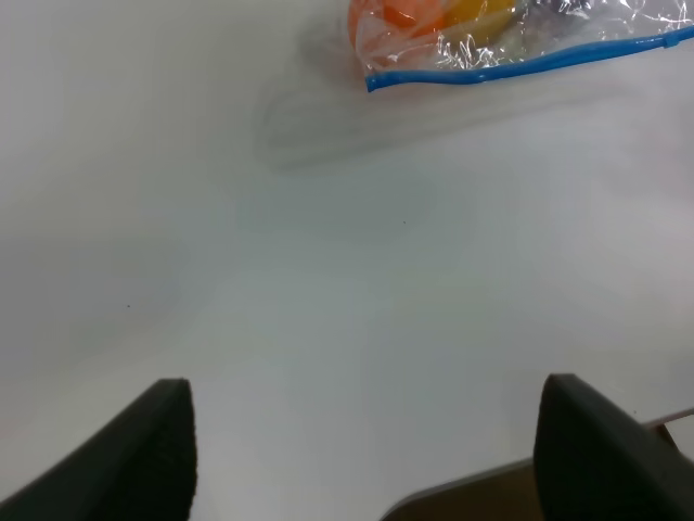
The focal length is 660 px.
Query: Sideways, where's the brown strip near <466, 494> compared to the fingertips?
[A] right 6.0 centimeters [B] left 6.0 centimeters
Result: A
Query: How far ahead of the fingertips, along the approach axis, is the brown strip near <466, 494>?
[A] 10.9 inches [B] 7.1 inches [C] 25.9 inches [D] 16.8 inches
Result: B
